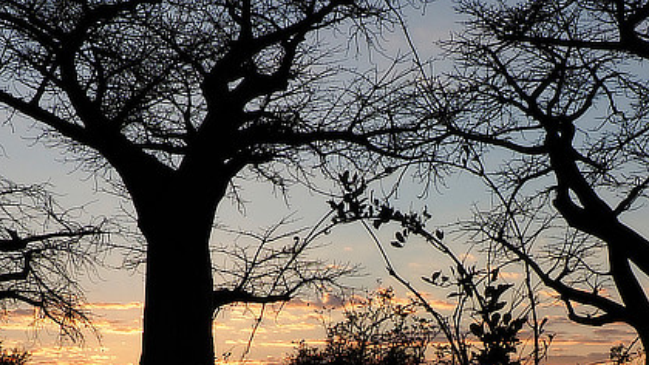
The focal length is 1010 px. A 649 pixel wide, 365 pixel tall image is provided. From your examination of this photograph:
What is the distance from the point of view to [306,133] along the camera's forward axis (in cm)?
1303

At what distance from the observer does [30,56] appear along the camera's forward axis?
1306 centimetres

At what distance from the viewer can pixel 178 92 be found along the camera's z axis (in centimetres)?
1288

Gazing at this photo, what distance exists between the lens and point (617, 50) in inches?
520

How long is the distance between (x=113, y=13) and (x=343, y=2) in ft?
9.57

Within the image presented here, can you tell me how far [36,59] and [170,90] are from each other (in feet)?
5.73

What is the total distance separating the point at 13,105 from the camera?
13.1 meters

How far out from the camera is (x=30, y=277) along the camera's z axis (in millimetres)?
15159

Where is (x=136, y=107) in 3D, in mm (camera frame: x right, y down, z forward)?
(-2429, -966, 13231)

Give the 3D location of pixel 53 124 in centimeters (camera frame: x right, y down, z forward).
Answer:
(-347, -74, 1310)

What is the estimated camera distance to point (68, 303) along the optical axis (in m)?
15.1

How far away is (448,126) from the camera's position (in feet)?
40.9

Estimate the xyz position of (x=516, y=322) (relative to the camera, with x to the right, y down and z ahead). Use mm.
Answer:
(709, 515, 3679)

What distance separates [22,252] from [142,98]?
3.64 m

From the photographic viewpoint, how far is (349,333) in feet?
38.3

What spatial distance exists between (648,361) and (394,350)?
6.48 m
